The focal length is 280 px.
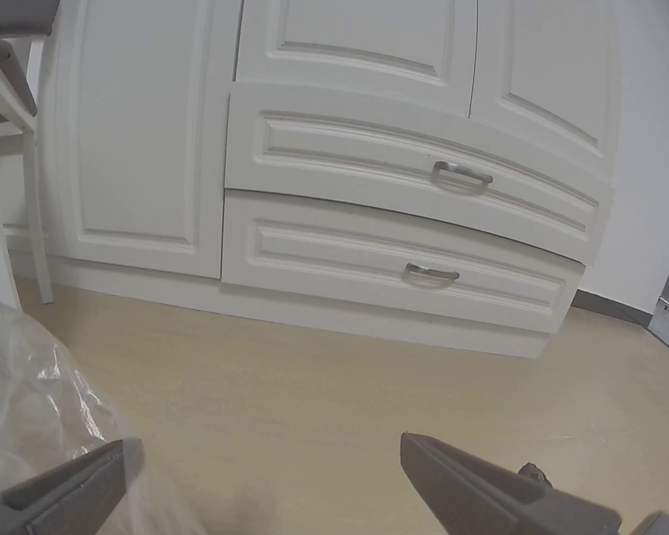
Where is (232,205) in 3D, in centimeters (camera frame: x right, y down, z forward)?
(-17.5, -11.2, 47.1)

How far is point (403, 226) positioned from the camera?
0.51 m

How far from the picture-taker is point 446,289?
556 mm

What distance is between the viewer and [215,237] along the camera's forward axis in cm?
49.1

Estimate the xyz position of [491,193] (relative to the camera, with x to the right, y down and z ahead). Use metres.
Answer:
(0.281, -0.133, 0.483)

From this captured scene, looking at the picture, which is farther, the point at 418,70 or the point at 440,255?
the point at 440,255

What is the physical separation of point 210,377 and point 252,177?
334 millimetres

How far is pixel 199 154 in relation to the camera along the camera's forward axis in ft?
1.44

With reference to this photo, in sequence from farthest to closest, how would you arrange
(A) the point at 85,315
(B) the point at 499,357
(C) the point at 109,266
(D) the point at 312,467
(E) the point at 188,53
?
(B) the point at 499,357 > (C) the point at 109,266 > (A) the point at 85,315 > (E) the point at 188,53 > (D) the point at 312,467

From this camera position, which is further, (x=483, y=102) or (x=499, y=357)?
(x=499, y=357)

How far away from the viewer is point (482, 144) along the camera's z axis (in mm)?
458

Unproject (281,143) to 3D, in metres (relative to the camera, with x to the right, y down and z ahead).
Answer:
(-0.080, -0.203, 0.437)

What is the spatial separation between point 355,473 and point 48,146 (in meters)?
0.82

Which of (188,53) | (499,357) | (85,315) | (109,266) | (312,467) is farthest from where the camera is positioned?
(499,357)

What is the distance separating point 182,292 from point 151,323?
9.5cm

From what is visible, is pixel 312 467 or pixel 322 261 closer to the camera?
pixel 312 467

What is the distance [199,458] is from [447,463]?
0.982 ft

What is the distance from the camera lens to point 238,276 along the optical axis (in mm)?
516

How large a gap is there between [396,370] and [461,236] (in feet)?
0.89

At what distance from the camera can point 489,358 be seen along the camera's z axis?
616 mm

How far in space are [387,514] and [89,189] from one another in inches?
28.97

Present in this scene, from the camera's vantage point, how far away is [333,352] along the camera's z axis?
20.25 inches

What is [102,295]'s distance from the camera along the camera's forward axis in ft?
1.66
